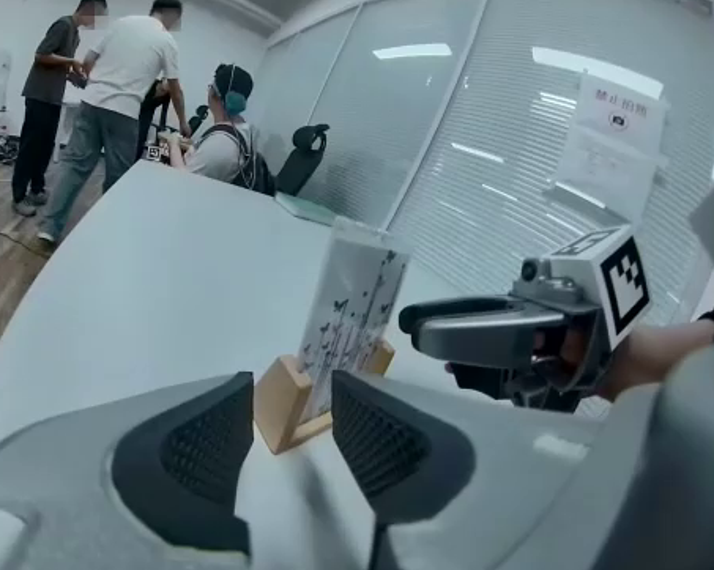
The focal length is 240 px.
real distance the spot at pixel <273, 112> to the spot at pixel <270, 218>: 231.3cm.
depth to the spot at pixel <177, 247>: 25.6cm.
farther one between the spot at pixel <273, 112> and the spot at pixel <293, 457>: The spot at pixel <273, 112>.
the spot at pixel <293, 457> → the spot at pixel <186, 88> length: 423.2cm.
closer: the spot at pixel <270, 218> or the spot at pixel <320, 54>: The spot at pixel <270, 218>.
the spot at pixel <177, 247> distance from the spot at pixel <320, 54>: 241.9cm.
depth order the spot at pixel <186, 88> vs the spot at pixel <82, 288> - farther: The spot at pixel <186, 88>.
